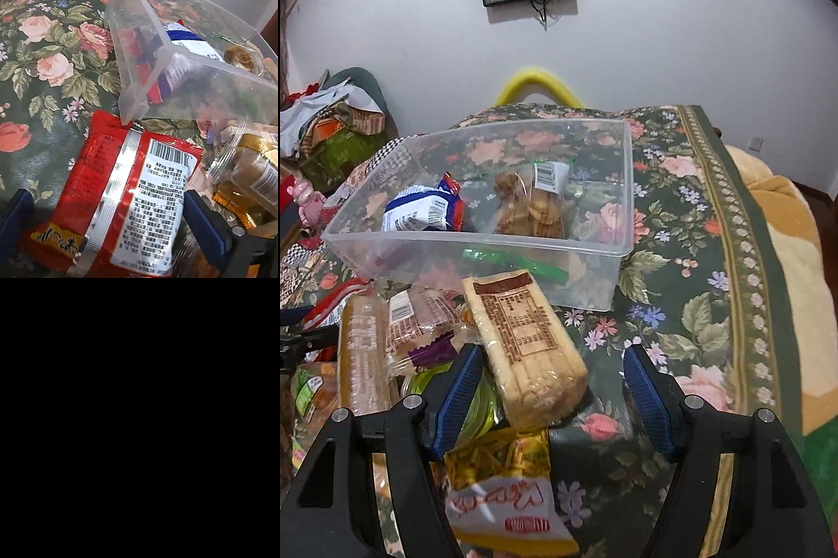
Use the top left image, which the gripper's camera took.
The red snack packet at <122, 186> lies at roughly 3.9 inches from the camera.
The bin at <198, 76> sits 4.0 inches from the camera.
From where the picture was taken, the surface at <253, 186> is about 4.2 inches away.
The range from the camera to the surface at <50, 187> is 4.3 inches.
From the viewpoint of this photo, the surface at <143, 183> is 4.0 inches away.
